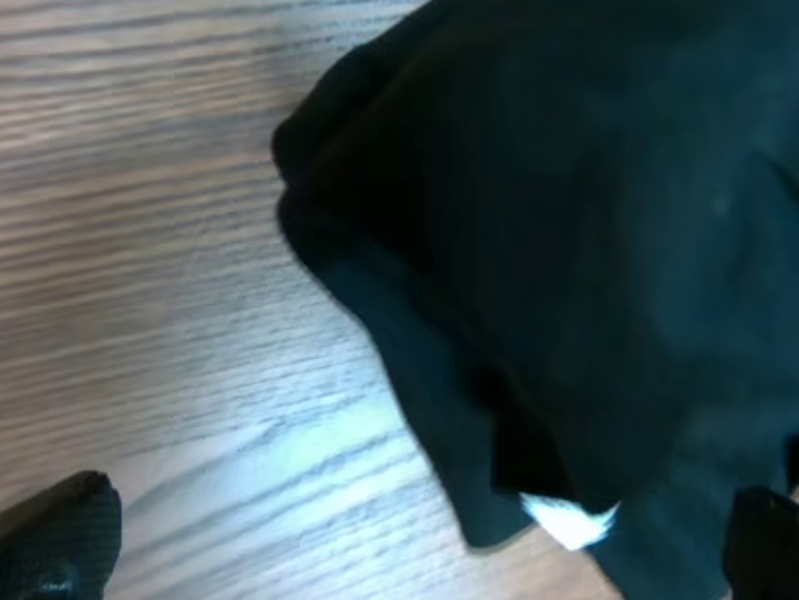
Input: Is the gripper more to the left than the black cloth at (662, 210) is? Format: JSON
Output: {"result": true}
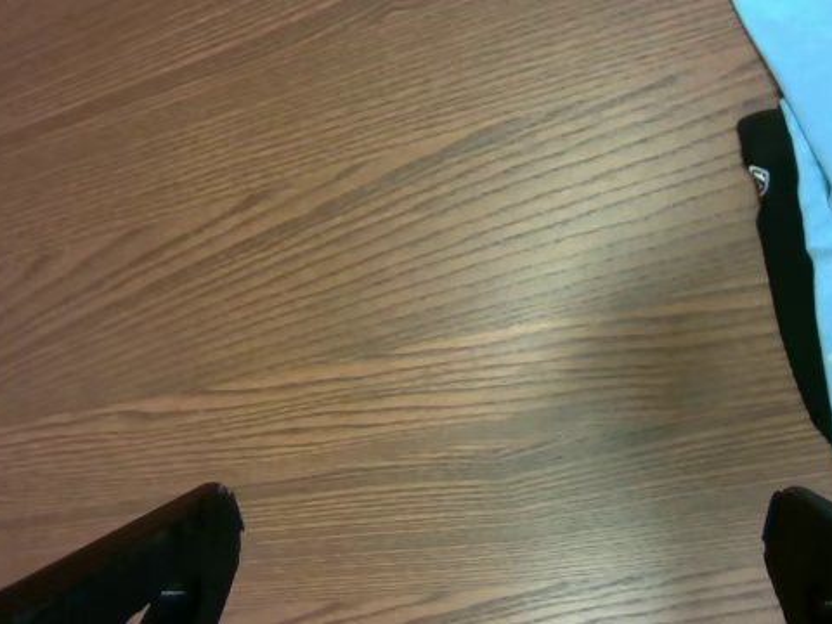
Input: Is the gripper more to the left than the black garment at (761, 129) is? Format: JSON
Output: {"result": true}
